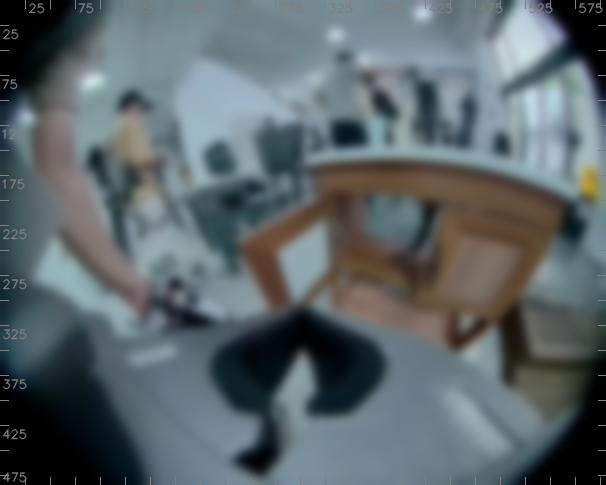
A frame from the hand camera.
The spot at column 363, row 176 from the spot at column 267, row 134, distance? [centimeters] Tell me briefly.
About 116.7cm apart.
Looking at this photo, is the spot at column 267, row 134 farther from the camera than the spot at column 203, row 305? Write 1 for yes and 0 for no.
1
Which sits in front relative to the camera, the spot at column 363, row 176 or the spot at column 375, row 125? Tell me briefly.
Going with the spot at column 363, row 176.
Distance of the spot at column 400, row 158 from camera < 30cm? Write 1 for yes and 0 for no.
1
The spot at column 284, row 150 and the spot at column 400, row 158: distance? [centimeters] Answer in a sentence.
That's roughly 113.4cm.
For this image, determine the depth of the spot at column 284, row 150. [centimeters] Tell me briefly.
107.5cm, roughly.
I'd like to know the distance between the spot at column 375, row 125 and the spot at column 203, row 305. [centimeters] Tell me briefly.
Around 68.9cm.
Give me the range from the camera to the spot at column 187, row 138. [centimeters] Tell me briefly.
Estimated at 163.3cm.
